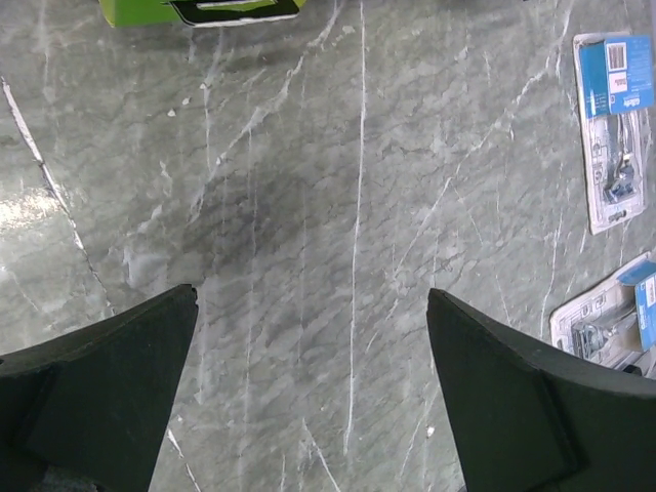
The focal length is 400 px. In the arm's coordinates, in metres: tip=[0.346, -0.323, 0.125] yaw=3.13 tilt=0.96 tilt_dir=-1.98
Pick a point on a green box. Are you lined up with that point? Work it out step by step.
Green box: at (223, 17)
Going straight down, the gripper lands at: (231, 273)
Error right in the image ~ -0.024 m
Error up in the image ~ 0.115 m
Image right, in the arm's axes = (cos(yaw), sin(yaw)) = (cos(3.13), sin(3.13)) = (-1.000, 0.012)
Image up, in the arm's axes = (-sin(yaw), cos(yaw)) = (-0.012, -1.000)
Move = error right * image right + error up * image up = -0.024 * (-1.000, 0.012) + 0.115 * (-0.012, -1.000) = (0.023, -0.115) m
Goal = tip + move = (0.346, -0.323) + (0.023, -0.115) = (0.369, -0.438) m
Distance to move = sqrt(0.023**2 + (-0.115)**2) = 0.117 m
Lined up (within 0.02 m)? 0.117 >= 0.02, so no
